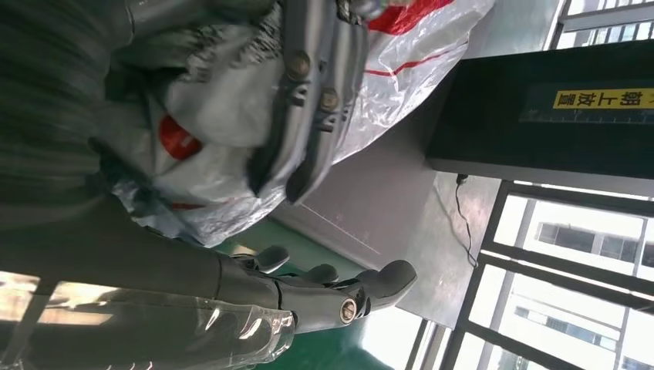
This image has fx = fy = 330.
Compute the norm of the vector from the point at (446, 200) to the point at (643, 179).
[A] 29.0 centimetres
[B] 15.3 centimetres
A
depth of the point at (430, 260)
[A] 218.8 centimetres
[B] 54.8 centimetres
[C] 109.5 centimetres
B
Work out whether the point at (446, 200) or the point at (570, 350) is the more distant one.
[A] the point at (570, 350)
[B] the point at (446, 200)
A
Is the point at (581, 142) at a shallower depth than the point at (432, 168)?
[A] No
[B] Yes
B
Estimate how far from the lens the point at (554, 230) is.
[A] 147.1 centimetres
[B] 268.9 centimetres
B
